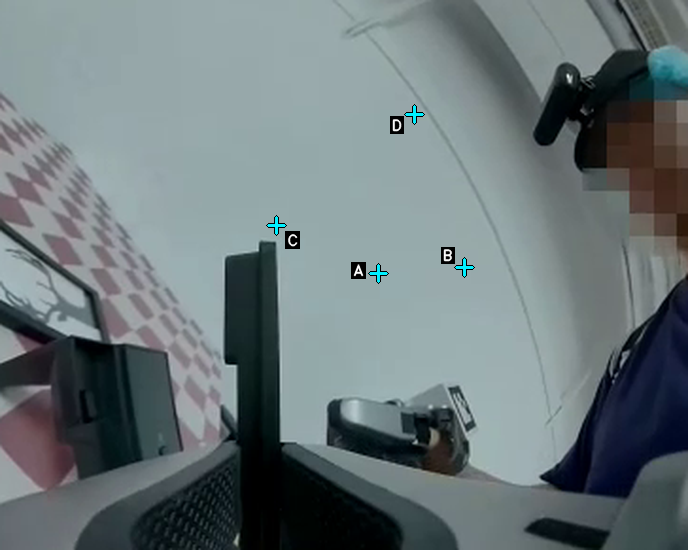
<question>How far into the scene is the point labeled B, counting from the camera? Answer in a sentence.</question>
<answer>Measured from the camera, the point labeled B is 133.3 centimetres away.</answer>
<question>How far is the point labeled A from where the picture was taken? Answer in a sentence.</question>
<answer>The point labeled A is at a depth of 115.8 centimetres.</answer>
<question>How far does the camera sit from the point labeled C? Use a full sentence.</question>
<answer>The distance from the camera to the point labeled C comes out to 99.9 centimetres.</answer>
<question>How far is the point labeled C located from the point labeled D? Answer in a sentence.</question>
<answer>The straight-line distance between the point labeled C and the point labeled D is 82.0 centimetres.</answer>
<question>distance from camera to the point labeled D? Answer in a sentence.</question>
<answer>The estimated depth of the point labeled D from the camera is 124.5 centimetres.</answer>
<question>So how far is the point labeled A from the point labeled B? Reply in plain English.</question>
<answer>Straight-line distance, the point labeled A to the point labeled B: 44.6 centimetres.</answer>
